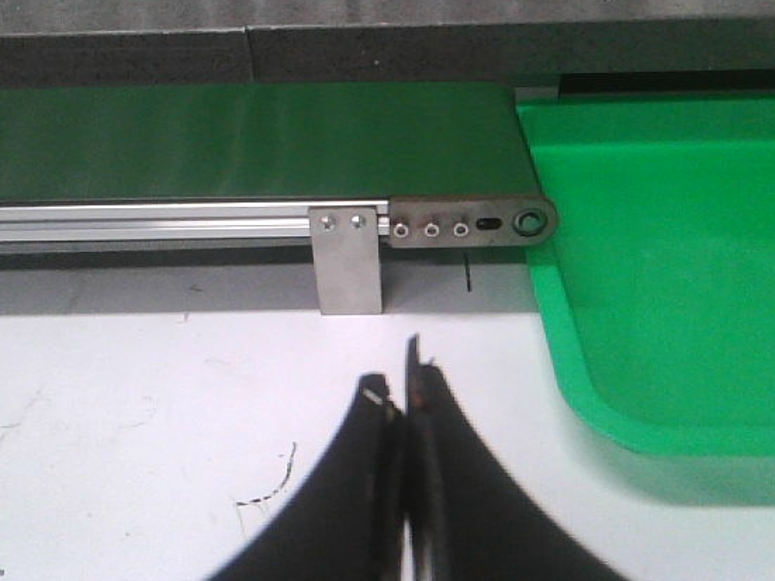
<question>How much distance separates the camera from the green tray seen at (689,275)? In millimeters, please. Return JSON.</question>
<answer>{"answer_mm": 388}</answer>
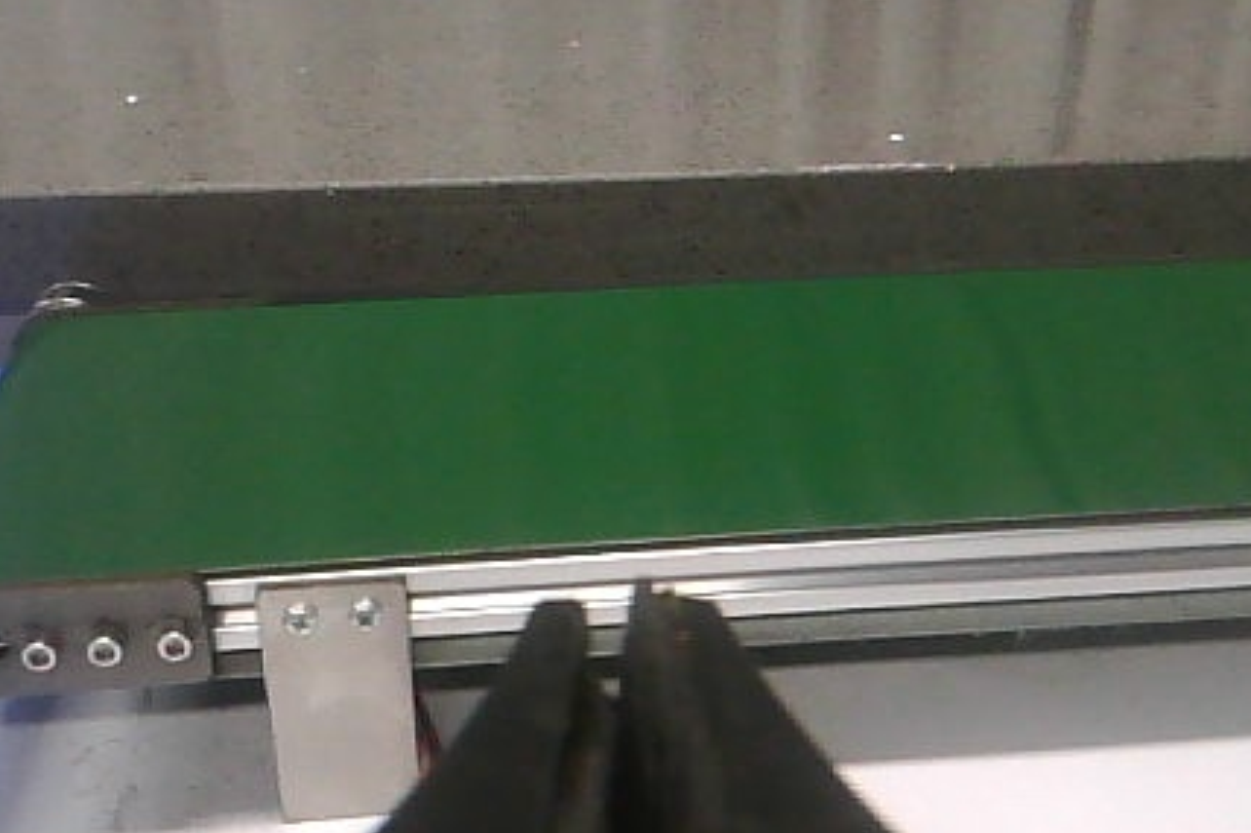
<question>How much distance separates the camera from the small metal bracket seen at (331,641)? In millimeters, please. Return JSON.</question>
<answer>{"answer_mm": 331}</answer>
